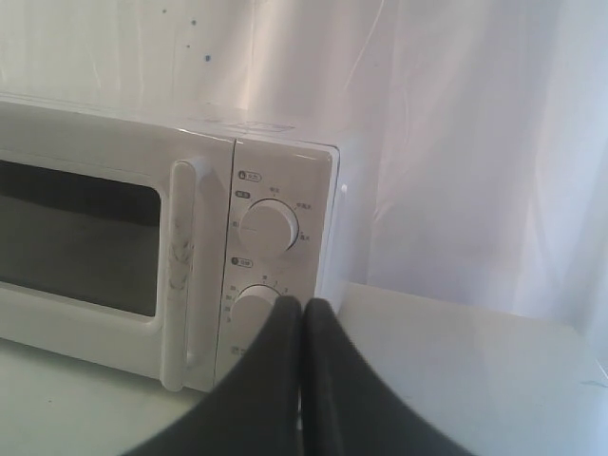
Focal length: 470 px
Prompt: Looking at this photo, what's the depth of point (x=128, y=265)?
[a] 69 centimeters
[b] 45 centimeters
[c] 29 centimeters
Response: b

Prompt: What's the depth of point (x=447, y=348) in this frame?
[a] 40 centimeters
[b] 60 centimeters
[c] 92 centimeters
[d] 139 centimeters
Response: b

Prompt: depth of point (x=408, y=392)
[a] 196 centimeters
[b] 25 centimeters
[c] 50 centimeters
[d] 99 centimeters
Response: c

Prompt: camera to point (x=550, y=143) distance pls
[a] 53 centimeters
[b] 74 centimeters
Response: b

Prompt: When you look at this picture and think about how far things are from the camera, which would you say is nearer, point (x=372, y=386) or point (x=503, y=193)?
[a] point (x=503, y=193)
[b] point (x=372, y=386)
Response: b

Prompt: distance from point (x=372, y=386) to point (x=408, y=392)?
[a] 46 centimeters
[b] 94 centimeters
[c] 66 centimeters
[d] 133 centimeters
Response: a

Prompt: Work out how far point (x=447, y=348) is from point (x=503, y=193).
[a] 50 centimeters
[b] 30 centimeters
Response: b

